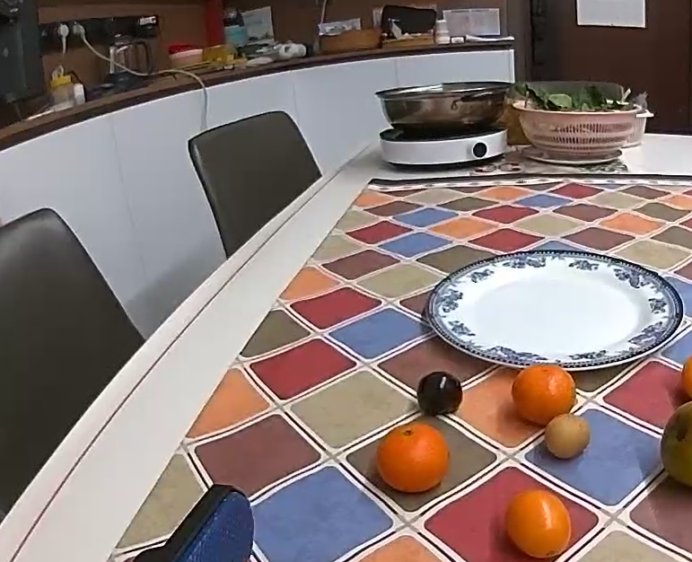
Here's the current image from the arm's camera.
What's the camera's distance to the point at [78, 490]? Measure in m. roughly 0.336 m
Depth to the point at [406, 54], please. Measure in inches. roughly 80.6 in
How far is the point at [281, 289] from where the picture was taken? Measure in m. roughly 0.585 m
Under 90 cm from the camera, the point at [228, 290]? yes
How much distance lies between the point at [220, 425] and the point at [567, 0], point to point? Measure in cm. roughly 251.4 cm
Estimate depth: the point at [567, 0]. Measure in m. roughly 2.173 m
